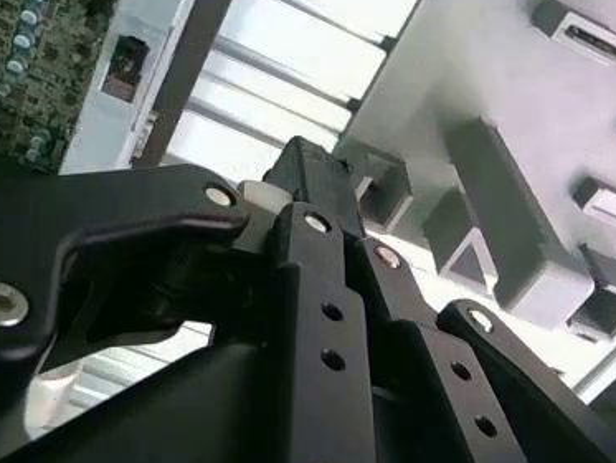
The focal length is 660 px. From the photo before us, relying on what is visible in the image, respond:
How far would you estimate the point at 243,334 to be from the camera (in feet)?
0.357

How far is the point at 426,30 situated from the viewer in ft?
1.136

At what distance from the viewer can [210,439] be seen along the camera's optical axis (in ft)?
0.246

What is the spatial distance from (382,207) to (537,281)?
127mm

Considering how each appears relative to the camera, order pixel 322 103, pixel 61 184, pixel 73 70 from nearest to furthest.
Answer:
pixel 61 184, pixel 73 70, pixel 322 103

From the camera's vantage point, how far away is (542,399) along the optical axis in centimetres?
11.0

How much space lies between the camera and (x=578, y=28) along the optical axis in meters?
0.329

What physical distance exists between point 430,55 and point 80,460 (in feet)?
1.065

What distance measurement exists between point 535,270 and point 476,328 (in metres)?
0.152

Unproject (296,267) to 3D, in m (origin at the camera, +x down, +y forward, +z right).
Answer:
(0.005, 0.103, -0.002)

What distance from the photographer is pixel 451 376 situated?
9.6cm

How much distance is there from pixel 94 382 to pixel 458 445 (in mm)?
441

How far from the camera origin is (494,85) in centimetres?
36.3

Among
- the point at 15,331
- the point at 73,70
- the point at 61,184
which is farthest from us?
the point at 73,70

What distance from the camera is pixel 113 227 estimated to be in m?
0.093

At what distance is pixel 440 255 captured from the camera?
1.279ft

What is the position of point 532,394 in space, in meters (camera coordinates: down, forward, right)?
(0.027, 0.111, 0.037)

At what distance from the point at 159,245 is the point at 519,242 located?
0.703 ft

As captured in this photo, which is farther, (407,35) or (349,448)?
(407,35)

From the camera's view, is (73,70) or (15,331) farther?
(73,70)

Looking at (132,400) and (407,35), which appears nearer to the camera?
(132,400)

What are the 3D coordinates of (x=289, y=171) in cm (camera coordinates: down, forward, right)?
(-1.4, 15.6, -0.5)

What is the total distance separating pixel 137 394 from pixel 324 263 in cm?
4.6
